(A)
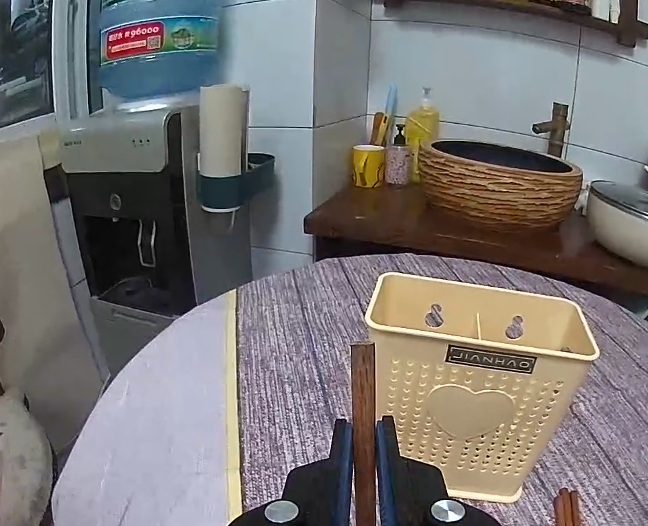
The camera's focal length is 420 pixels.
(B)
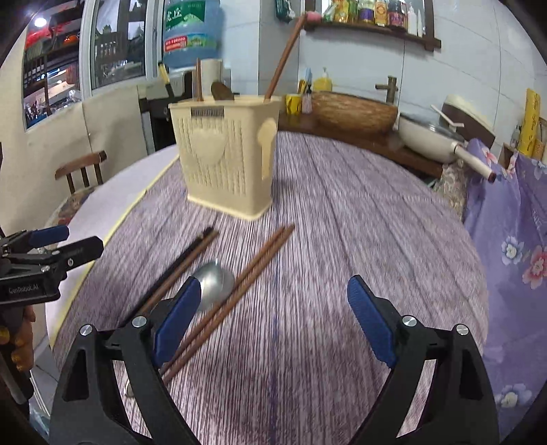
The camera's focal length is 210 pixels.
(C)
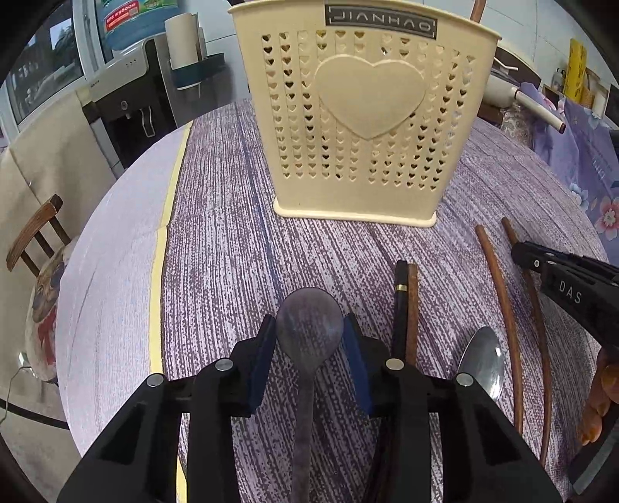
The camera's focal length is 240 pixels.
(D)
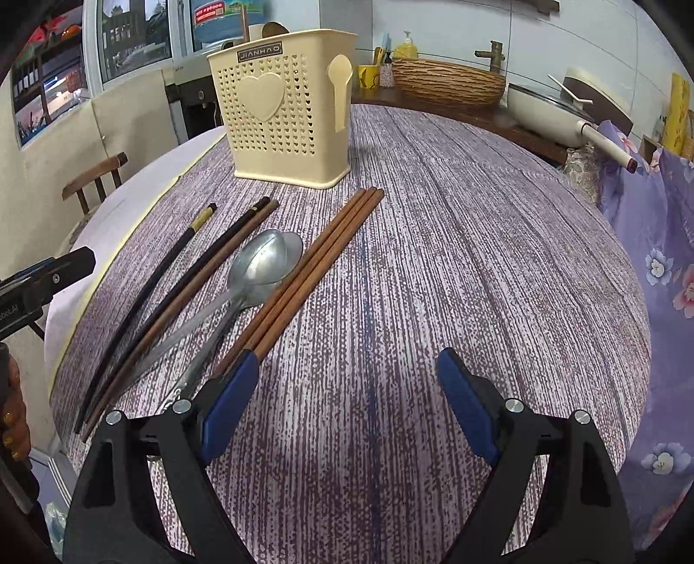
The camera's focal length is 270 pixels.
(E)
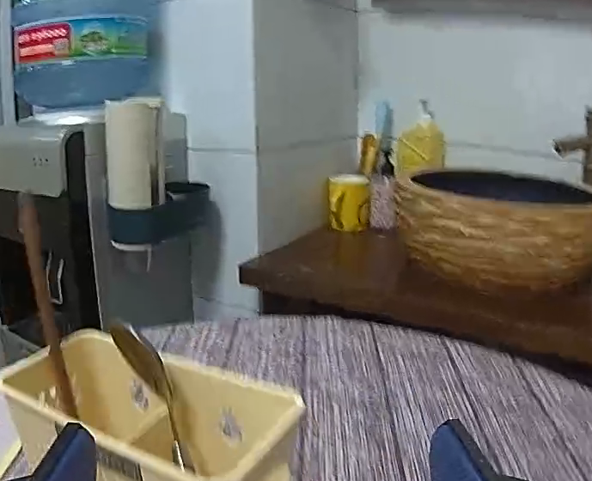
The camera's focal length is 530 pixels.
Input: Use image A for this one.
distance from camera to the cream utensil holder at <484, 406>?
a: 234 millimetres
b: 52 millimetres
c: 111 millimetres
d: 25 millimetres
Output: a
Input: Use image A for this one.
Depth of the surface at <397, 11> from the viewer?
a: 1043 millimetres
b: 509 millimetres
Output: a
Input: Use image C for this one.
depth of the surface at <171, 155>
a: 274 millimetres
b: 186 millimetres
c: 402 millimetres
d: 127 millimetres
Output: a
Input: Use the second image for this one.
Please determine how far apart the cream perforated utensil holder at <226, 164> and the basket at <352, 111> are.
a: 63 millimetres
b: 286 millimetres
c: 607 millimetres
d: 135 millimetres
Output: c
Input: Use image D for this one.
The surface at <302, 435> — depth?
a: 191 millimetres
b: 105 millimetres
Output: b
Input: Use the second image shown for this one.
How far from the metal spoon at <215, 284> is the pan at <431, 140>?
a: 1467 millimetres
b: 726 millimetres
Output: b
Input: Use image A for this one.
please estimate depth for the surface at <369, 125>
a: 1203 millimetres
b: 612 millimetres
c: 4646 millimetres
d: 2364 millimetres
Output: a
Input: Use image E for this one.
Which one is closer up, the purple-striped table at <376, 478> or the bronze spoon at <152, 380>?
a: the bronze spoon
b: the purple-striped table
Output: a
